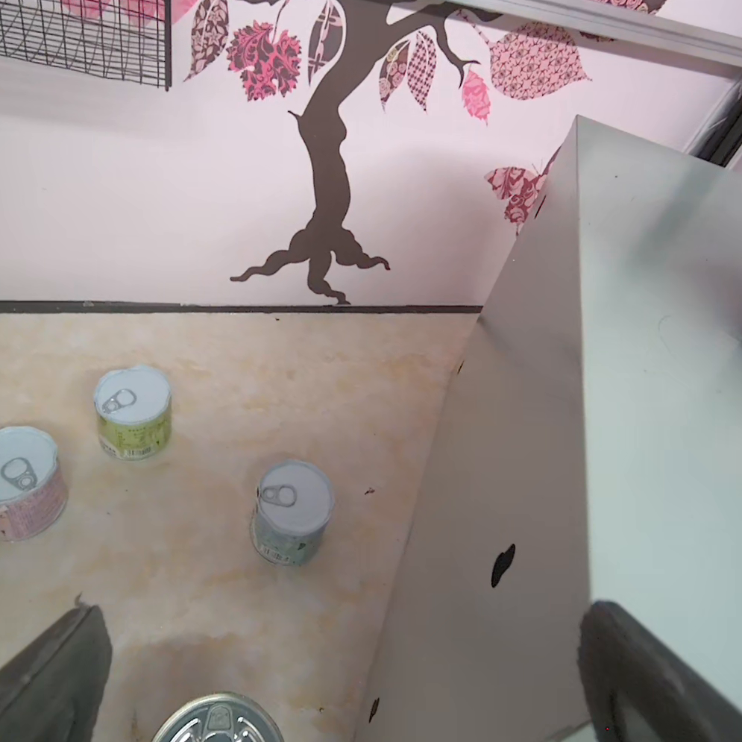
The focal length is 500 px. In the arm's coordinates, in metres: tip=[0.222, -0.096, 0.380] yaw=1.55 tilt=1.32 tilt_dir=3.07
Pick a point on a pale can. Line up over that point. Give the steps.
Pale can: at (291, 512)
Spot straight below the gripper: below the picture
Gap right in the picture ≈ 0.021 m
Gap up in the picture ≈ 0.218 m
Picture right, in the arm's axes = (cos(yaw), sin(yaw)) = (cos(1.55), sin(1.55)) = (0.021, 1.000)
Picture up, in the arm's axes = (-sin(yaw), cos(yaw)) = (-1.000, 0.021)
Move = gap right * picture right + gap up * picture up = 0.021 * (0.021, 1.000) + 0.218 * (-1.000, 0.021) = (-0.218, 0.026) m
New position = tip + move = (0.222, -0.096) + (-0.218, 0.026) = (0.004, -0.070) m
Length of the move = sqrt((-0.218)^2 + 0.026^2) = 0.220 m
Lined up before moving (within 0.02 m)? 0.220 >= 0.02, so no
